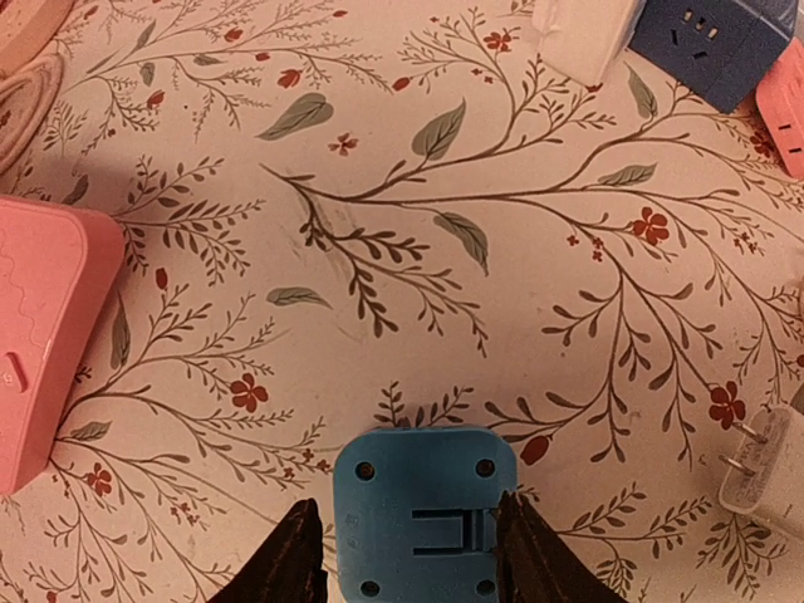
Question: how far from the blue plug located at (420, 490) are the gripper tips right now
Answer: Something like 0.021 m.

